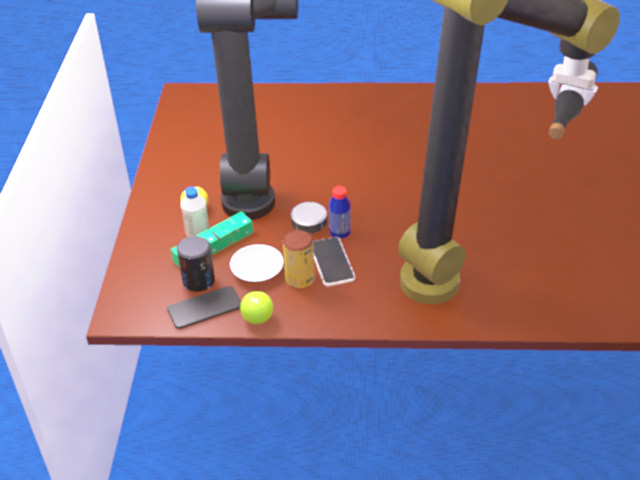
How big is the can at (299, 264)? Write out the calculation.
Physical size ≈ 13.0 cm
Edge pixels: (297, 230), (301, 287)
Apparent size = √((301 - 297)² + (287 - 230)²) = 57 px
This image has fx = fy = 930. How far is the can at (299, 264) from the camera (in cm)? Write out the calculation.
Depth = focal length · physical size / apparent size = 930 · 13.0 / 57 = 212.1 cm
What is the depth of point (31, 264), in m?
2.132
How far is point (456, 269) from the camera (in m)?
2.003
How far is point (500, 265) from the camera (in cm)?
211.1
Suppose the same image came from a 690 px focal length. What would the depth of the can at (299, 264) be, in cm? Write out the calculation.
Depth = focal length · physical size / apparent size = 690 · 13.0 / 57 = 157.4 cm
